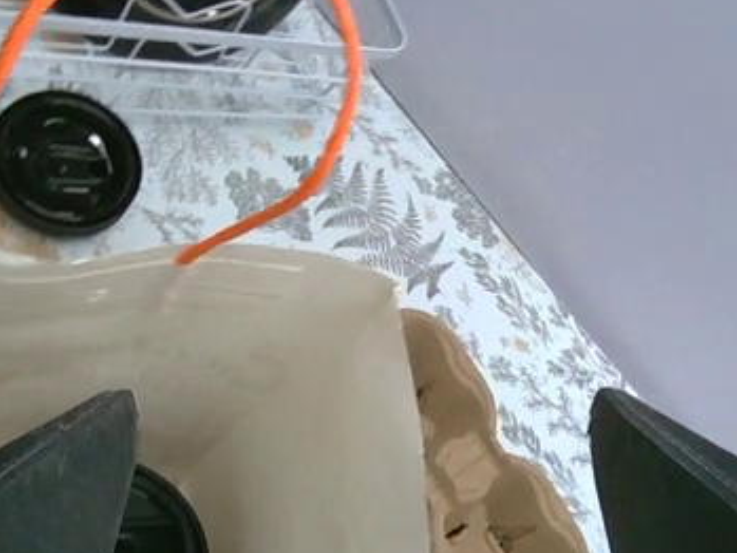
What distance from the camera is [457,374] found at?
529 millimetres

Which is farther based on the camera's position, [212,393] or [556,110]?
[556,110]

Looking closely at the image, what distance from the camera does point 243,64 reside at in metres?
0.652

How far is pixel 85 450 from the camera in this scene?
0.123 meters

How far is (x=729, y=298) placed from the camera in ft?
2.095

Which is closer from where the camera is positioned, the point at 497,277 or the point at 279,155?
the point at 279,155

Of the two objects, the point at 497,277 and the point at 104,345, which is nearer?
the point at 104,345

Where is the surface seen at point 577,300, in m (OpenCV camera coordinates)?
(0.182, 0.022, 0.725)

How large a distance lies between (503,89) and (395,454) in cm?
49.9

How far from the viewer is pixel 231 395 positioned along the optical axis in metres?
0.335

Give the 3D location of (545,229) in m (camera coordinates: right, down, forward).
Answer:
(0.152, -0.040, 0.713)

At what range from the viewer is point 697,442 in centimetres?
11.5

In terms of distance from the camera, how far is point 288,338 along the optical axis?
11.65 inches

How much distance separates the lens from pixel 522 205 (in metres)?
0.718

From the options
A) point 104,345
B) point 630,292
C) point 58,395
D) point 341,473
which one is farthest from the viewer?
point 630,292

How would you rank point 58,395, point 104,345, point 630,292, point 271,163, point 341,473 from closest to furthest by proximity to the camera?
1. point 341,473
2. point 104,345
3. point 58,395
4. point 271,163
5. point 630,292

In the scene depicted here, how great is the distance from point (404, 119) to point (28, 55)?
30.8 centimetres

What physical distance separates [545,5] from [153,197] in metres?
0.324

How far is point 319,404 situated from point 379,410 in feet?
0.133

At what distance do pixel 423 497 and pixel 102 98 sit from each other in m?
0.443

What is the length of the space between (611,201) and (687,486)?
0.589m

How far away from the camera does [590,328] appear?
2.375ft

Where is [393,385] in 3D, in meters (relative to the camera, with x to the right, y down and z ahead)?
(0.007, 0.032, 0.245)
